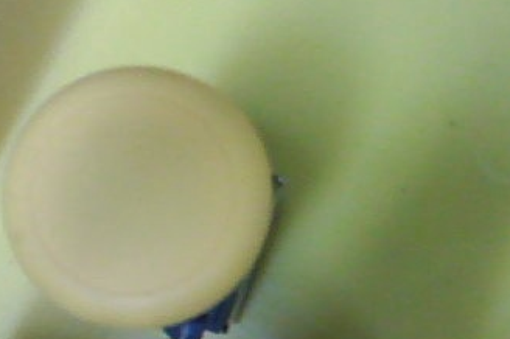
Does the yellow button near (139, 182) need to be pushed right or left to be horizontally centred in the photo?
right

Is the yellow button too wide for a parallel gripper with a 50 millimeters stroke? Yes or no?
no

